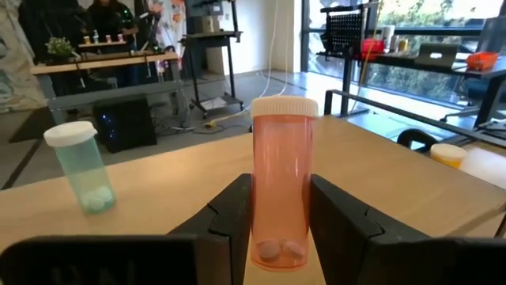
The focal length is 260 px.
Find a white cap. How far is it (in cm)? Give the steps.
Pixel: (284, 107)
Endpoints: (251, 106), (317, 106)
Apparent size = 317 - 251 = 66 px
Actual size ≈ 2.5 cm
Depth = focal length * actual size / apparent size = 260 * 2.5 / 66 = 9.8 cm
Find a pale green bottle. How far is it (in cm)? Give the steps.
Pixel: (83, 165)
Endpoints: (64, 123), (109, 208)
Apparent size = sqrt((109 - 64)^2 + (208 - 123)^2) = 96 px
Actual size ≈ 6.5 cm
Depth = focal length * actual size / apparent size = 260 * 6.5 / 96 = 17.6 cm
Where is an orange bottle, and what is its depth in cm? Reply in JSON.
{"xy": [447, 154], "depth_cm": 38.4}
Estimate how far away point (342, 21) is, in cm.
209.2
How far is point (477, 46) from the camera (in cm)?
248.5
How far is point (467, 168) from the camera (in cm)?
45.4
